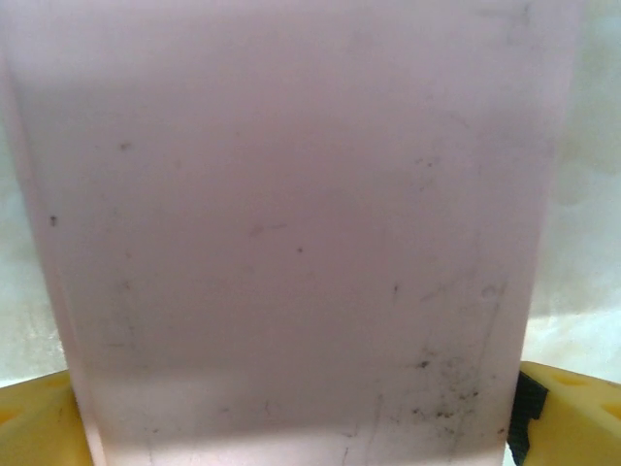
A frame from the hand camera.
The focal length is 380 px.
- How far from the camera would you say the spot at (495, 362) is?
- Approximately 0.077 metres.
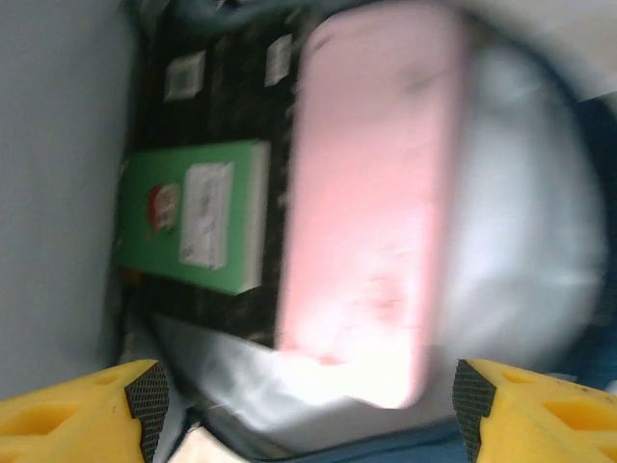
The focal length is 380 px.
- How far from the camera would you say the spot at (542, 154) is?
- Approximately 0.195 metres.
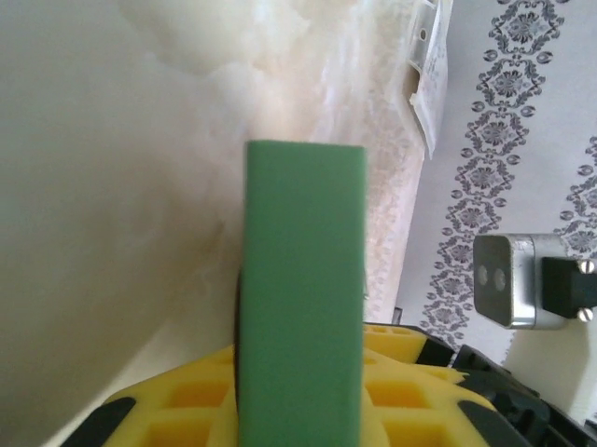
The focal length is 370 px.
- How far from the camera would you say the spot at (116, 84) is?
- Approximately 0.071 metres.
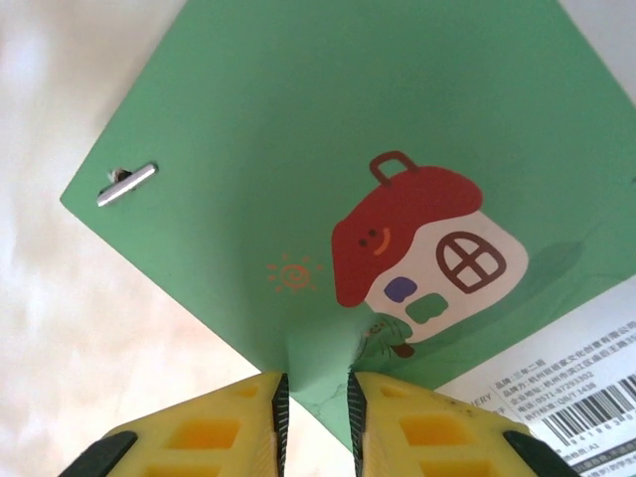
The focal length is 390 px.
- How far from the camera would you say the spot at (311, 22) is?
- Approximately 0.070 metres.
